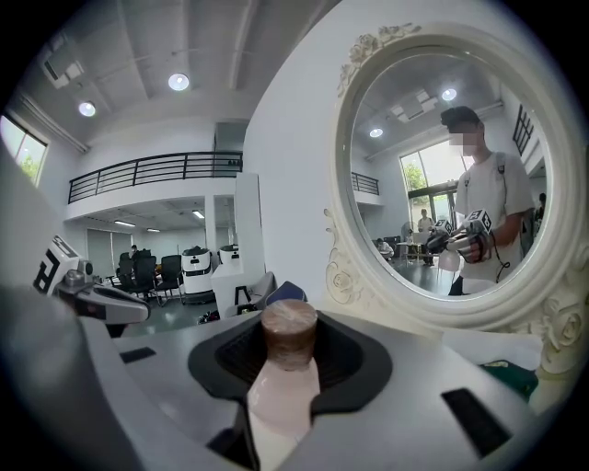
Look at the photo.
Hey, which is nearer the camera, the small container at [290, 334] or pixel [237, 193]? Tell me briefly. The small container at [290, 334], it seems.
Figure out whether pixel [183, 143] or pixel [299, 108] is nearer the camera. Tell me briefly. Pixel [299, 108], by the look of it.
Distance of pixel [275, 225] from camera < 190 centimeters? yep
What depth does the camera see pixel [314, 215] at? Tell me briefly. Looks like 53.2 centimeters.
